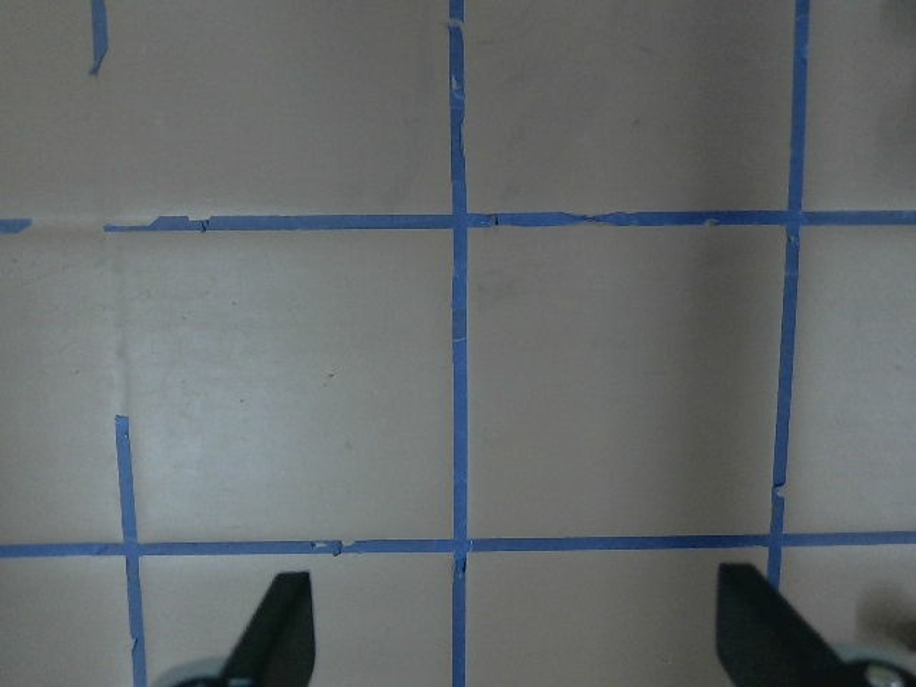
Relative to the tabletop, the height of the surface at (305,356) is 0.000 m.
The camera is 0.478 m above the tabletop.
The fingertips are 0.327 m off the tabletop.
